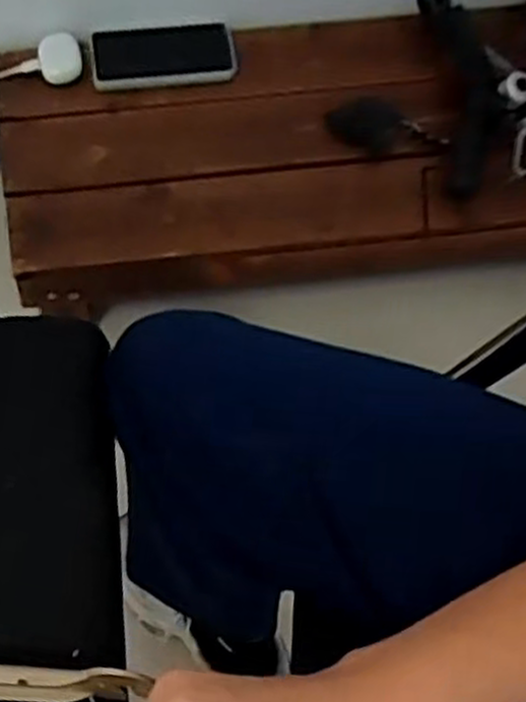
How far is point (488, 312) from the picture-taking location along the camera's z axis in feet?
3.786

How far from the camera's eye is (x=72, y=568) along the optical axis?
49.2 centimetres

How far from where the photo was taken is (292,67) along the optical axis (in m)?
1.038

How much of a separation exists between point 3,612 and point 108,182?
58.5 centimetres

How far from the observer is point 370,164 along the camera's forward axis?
1004mm

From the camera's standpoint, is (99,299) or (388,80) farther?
(388,80)

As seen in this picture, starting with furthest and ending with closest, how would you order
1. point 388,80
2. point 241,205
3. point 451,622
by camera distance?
point 388,80, point 241,205, point 451,622

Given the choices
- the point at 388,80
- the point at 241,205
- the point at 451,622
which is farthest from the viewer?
the point at 388,80

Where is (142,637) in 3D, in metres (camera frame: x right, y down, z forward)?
(-0.135, 0.322, 0.869)

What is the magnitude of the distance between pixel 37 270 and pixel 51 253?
0.026 meters

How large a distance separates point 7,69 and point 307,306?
1.498ft

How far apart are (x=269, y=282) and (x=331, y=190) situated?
0.442 ft

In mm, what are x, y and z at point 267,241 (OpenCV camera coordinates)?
(1, -113, 945)

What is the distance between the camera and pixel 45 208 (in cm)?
92.5

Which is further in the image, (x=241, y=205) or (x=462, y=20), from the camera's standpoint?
(x=462, y=20)

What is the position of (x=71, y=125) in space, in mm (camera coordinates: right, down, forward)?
(-222, -248, 973)

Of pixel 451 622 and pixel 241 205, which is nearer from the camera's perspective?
pixel 451 622

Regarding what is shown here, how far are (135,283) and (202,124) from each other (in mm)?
194

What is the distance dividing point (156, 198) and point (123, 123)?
99mm

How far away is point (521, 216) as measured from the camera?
3.265ft

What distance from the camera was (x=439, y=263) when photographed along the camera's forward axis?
3.641ft

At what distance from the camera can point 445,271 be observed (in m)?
1.130

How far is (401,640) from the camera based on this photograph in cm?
35.0
